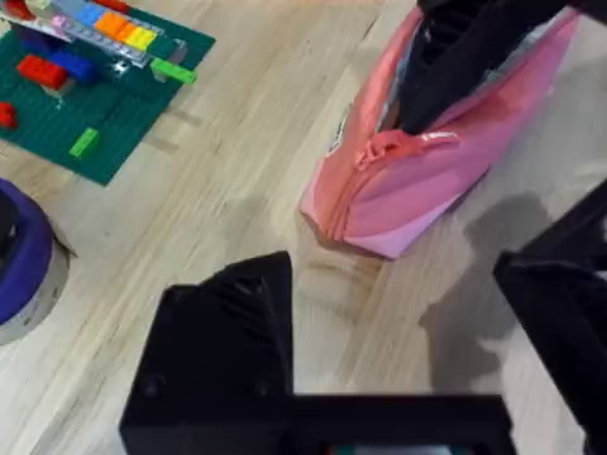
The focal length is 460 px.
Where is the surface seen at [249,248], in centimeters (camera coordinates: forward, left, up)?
(31.3, 3.7, -1.4)

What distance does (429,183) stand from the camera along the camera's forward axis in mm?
275

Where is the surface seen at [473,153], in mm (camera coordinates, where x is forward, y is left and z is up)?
(271, -99, 43)

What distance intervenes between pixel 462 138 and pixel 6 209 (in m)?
0.242

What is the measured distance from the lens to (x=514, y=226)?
12.95 inches

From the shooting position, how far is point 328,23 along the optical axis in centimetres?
40.7

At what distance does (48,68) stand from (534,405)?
1.323 ft

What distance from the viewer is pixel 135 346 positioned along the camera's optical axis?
28.1 centimetres

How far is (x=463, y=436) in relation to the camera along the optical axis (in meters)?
0.100

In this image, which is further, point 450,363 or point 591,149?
point 591,149

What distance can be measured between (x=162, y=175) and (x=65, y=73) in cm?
11.0

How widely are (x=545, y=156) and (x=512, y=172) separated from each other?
0.032m

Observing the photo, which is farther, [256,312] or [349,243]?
[349,243]

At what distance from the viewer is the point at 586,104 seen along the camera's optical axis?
14.95 inches

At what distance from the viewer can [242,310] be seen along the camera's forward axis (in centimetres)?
15.8

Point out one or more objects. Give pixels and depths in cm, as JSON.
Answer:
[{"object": "bag", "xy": [420, 178], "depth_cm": 26.8}, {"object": "purple tape roll", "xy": [30, 263], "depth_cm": 25.7}]

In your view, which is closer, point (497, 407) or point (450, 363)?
point (497, 407)

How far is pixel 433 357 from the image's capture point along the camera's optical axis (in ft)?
0.943
